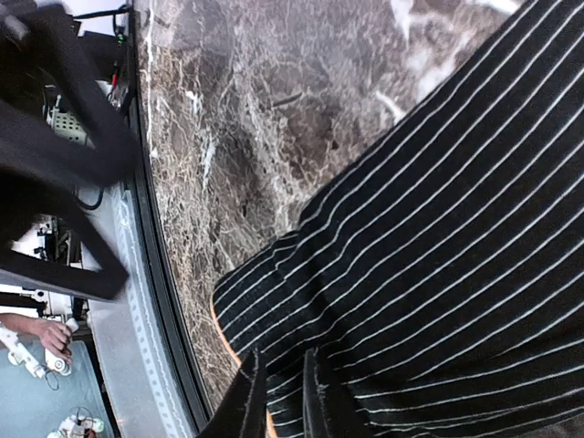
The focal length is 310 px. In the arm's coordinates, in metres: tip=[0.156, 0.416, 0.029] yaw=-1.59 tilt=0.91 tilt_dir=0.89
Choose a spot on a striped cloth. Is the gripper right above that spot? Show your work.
Striped cloth: pixel (431, 269)
Where the gripper would land: (298, 371)
Gap right in the image ≈ 0.043 m
Gap up in the image ≈ 0.038 m
Image right, in the arm's axes = (cos(yaw), sin(yaw)) = (cos(-1.59), sin(-1.59)) = (-0.019, -1.000)
Image up, in the arm's axes = (-sin(yaw), cos(yaw)) = (1.000, -0.019)
Move = gap right * image right + gap up * image up = 0.043 * (-0.019, -1.000) + 0.038 * (1.000, -0.019) = (0.037, -0.044) m
Goal = tip + move = (0.156, 0.416) + (0.037, -0.044) = (0.193, 0.372) m
Distance to move = sqrt(0.037^2 + (-0.044)^2) = 0.057 m
Lined up (within 0.02 m)? 0.057 >= 0.02, so no
